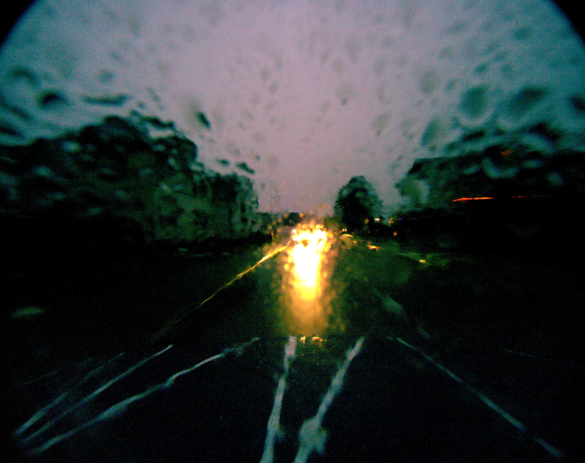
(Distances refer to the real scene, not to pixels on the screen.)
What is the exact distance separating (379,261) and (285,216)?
6324 cm

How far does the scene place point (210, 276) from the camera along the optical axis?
25.0 ft

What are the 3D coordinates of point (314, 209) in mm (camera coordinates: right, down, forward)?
(2431, -2911, 24399)

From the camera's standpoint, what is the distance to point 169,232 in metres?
14.4

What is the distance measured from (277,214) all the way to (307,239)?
2041 inches

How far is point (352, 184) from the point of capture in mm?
54371

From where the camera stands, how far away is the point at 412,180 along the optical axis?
1224 inches

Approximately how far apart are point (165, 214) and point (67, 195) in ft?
18.3

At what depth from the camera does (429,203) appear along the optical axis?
26838mm

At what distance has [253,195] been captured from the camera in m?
36.3

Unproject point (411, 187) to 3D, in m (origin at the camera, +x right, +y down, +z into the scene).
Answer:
(18.39, -7.14, 32.13)

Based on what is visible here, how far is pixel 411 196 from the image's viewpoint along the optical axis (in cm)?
3224

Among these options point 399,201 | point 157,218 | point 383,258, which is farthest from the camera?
point 399,201

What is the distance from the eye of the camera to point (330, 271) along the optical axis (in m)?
8.40

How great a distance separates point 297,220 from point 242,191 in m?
44.6

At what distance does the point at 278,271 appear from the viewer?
889 cm

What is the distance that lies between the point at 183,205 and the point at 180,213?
769 millimetres

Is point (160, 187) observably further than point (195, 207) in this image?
No

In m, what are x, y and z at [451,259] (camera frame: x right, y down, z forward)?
(8.15, 1.31, 10.64)

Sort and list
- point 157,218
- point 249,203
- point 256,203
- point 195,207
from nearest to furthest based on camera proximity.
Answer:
point 157,218 → point 195,207 → point 249,203 → point 256,203

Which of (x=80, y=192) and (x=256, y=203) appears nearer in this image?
(x=80, y=192)

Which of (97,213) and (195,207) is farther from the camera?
(195,207)

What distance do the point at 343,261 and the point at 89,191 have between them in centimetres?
1583
